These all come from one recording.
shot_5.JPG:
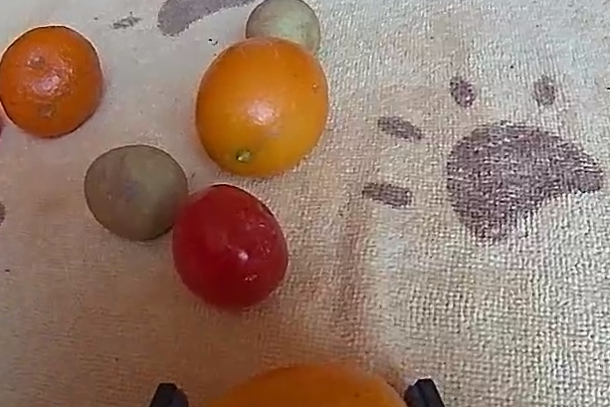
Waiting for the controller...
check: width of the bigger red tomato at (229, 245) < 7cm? yes
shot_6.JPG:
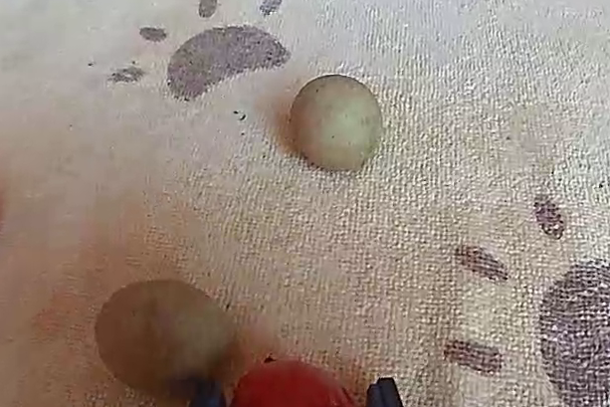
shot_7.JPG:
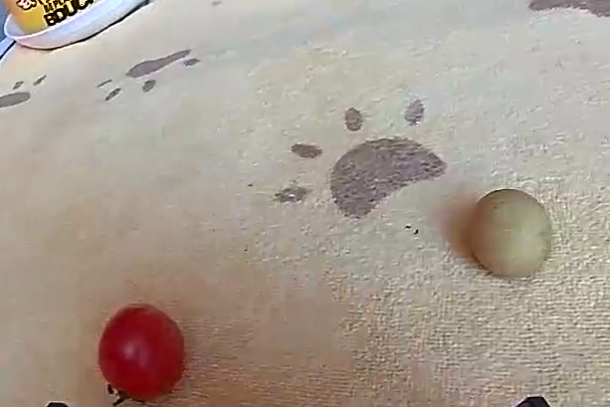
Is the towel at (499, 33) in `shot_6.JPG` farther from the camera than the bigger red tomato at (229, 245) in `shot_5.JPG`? yes
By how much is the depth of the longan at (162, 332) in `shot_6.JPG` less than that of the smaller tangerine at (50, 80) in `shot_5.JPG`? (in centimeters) 7cm
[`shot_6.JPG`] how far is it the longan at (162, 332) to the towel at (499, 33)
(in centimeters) 16cm
